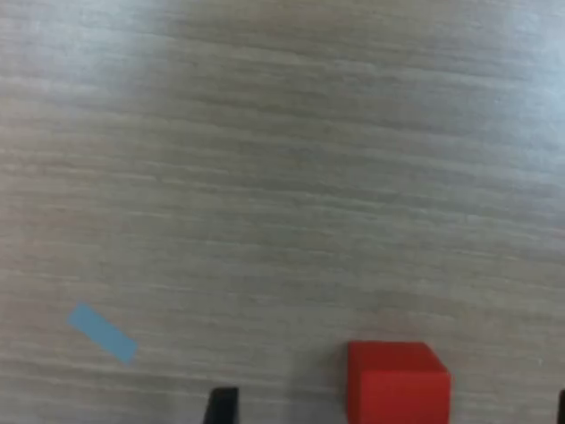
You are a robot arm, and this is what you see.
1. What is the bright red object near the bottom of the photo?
It is a plain red cube-shaped block.
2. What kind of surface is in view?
A grey-brown surface with a wood-grain pattern
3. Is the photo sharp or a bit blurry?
A bit blurry
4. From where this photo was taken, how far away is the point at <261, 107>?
I'd estimate 16.8 centimetres.
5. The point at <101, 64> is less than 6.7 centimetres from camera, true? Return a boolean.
false
